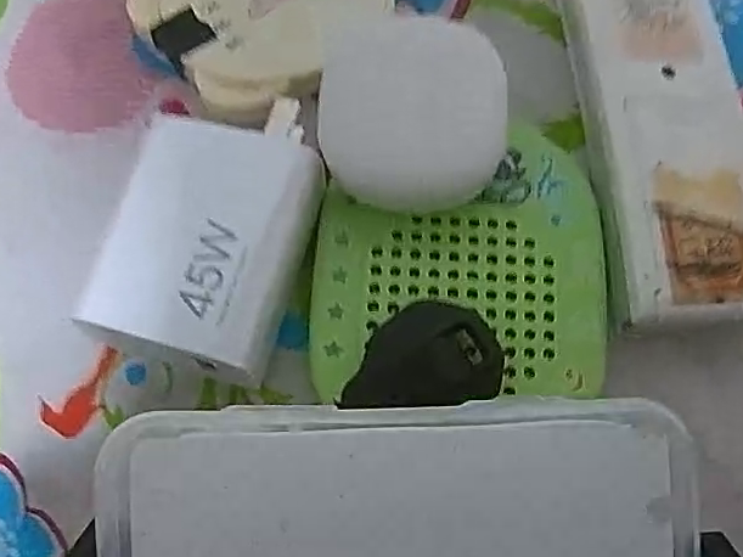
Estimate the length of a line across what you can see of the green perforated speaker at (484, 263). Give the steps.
Real span: about 7.3 cm
Opposite edges: (314, 266), (605, 261)
Span in the image = sqrt((605 - 314)^2 + (266 - 261)^2) = 291 px
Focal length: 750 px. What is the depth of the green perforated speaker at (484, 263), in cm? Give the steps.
Depth = focal length * real span / span in the image = 750 * 7.3 / 291 = 18.8 cm
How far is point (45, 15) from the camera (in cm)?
21.2
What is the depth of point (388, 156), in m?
0.173
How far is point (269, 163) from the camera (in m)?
0.170
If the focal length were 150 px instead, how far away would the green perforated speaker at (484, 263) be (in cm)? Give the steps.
Depth = focal length * real span / span in the image = 150 * 7.3 / 291 = 3.8 cm
